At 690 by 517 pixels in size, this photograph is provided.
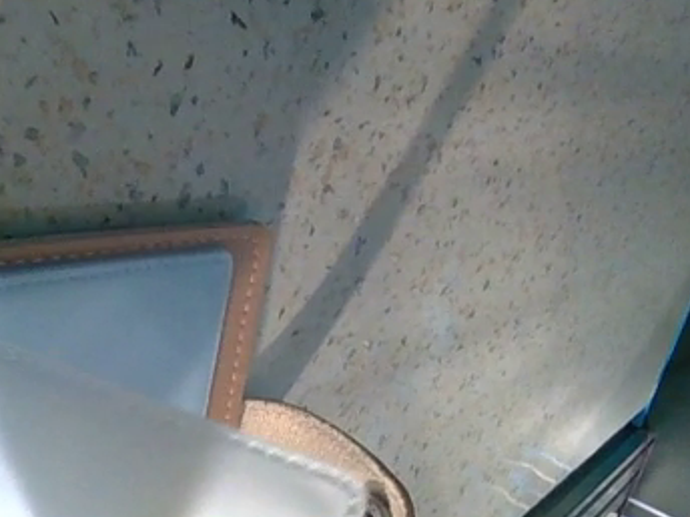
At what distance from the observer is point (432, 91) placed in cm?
19.0

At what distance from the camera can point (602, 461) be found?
22.48 inches

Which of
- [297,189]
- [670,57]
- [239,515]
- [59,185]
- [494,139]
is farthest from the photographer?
[670,57]

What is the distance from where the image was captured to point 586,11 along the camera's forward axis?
0.245 metres

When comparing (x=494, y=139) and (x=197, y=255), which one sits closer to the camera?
(x=197, y=255)

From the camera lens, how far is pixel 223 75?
0.133 metres

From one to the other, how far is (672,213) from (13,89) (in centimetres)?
38.3

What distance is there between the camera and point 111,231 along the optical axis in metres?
0.122

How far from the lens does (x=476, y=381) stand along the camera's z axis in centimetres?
28.3

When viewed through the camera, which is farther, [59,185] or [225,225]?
[225,225]

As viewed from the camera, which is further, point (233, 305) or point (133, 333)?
point (233, 305)

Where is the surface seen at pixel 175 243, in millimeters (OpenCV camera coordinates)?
(-29, -3, 130)

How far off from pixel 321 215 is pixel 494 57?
0.070 m

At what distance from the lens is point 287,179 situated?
157 mm

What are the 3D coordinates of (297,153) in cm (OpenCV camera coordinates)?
(-1.0, -2.0, 15.6)

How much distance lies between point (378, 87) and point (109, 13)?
0.238 ft

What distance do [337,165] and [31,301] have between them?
8.1 centimetres

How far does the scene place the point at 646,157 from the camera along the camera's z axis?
349 millimetres

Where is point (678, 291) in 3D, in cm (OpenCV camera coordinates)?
(20.4, 2.2, 51.1)

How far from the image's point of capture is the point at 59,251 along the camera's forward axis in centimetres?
11.3

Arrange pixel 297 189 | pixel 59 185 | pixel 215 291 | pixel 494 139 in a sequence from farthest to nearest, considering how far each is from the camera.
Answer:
pixel 494 139, pixel 297 189, pixel 215 291, pixel 59 185

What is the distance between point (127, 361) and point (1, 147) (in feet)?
0.131

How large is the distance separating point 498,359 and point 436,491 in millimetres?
54
